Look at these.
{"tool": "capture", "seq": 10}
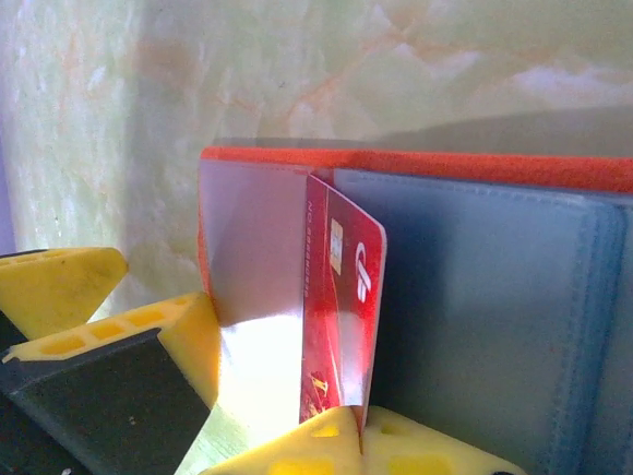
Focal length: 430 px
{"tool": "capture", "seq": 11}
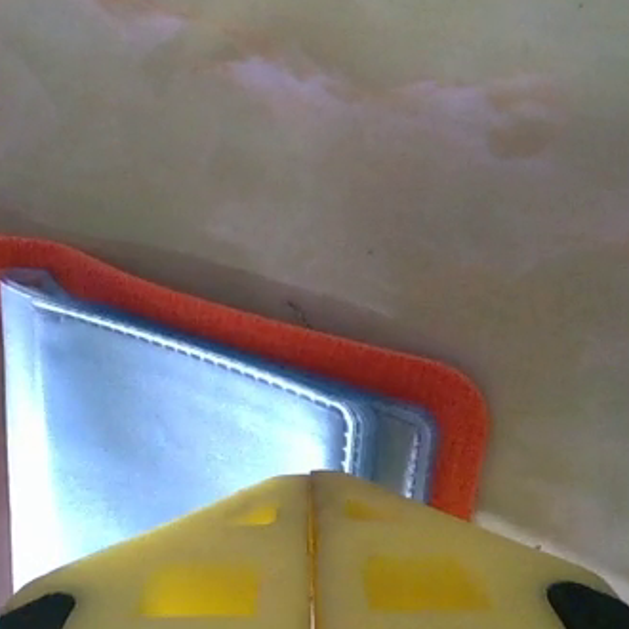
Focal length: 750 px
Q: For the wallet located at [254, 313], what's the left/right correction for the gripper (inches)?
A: Left 0.3 inches.
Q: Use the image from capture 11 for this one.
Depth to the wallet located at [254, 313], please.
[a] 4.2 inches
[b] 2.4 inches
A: [a]
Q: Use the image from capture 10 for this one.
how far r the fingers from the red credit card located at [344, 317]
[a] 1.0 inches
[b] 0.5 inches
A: [a]
